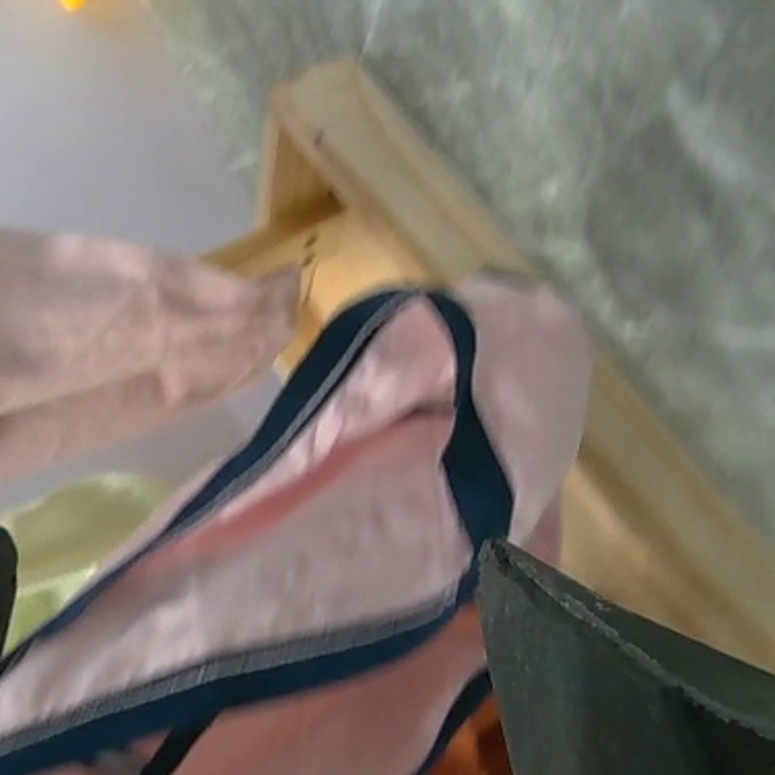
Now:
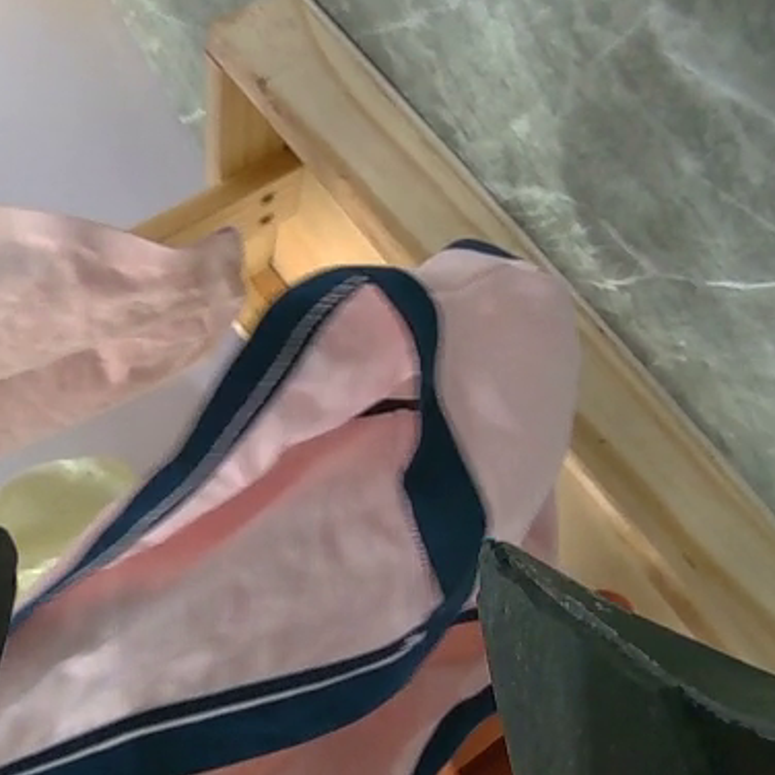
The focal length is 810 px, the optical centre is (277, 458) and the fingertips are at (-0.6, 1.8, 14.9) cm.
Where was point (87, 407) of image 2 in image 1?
[142, 423]
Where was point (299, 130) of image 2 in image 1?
[349, 180]
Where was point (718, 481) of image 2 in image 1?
[717, 510]
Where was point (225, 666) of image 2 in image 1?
[289, 616]
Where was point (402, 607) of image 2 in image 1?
[440, 570]
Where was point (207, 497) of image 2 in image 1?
[274, 478]
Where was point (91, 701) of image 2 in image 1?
[177, 643]
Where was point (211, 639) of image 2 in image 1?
[277, 595]
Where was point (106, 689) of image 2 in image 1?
[189, 633]
